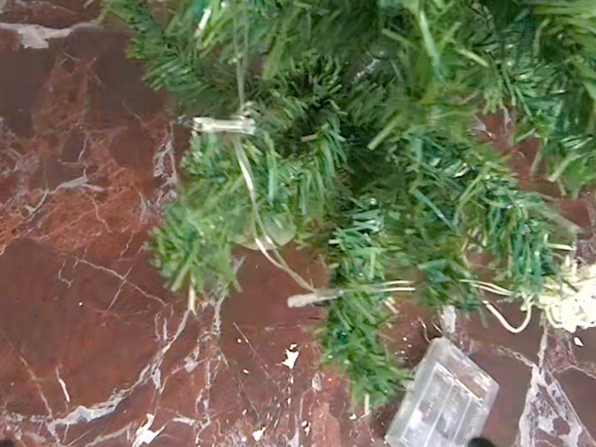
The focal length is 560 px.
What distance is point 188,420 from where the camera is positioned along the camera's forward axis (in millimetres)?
364

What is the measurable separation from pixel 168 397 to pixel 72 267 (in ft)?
0.330

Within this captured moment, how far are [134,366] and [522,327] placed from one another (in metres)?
0.299

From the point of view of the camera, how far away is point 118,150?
0.396m

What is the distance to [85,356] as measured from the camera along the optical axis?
351 mm

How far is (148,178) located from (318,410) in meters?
0.191

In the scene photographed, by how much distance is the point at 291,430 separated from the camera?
0.386m

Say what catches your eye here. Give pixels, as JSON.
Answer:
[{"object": "clear battery box", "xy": [440, 424]}]

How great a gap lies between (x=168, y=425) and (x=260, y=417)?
0.197 ft

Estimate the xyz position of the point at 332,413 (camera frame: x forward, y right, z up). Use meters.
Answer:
(0.399, 0.020, -0.117)

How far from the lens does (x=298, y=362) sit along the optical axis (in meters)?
0.400

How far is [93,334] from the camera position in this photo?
1.169ft

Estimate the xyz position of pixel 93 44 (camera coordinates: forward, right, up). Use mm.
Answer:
(412, -162, 133)

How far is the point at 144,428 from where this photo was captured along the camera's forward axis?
35.3 centimetres

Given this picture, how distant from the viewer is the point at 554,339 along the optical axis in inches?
18.93
